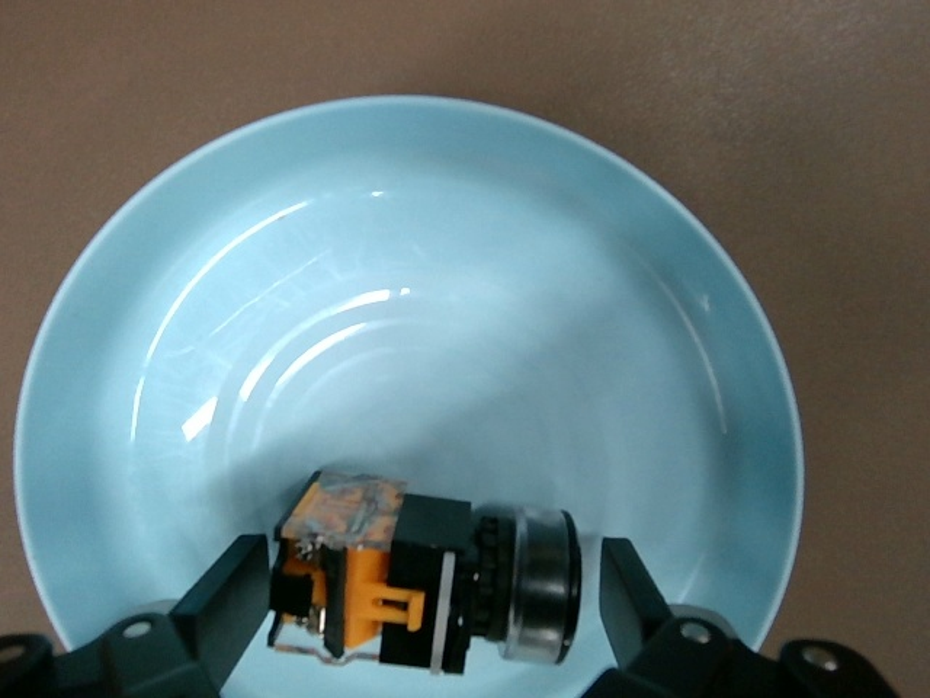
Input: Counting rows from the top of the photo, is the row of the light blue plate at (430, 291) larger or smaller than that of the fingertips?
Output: Smaller
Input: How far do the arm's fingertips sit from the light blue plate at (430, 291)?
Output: Approx. 8.2 cm
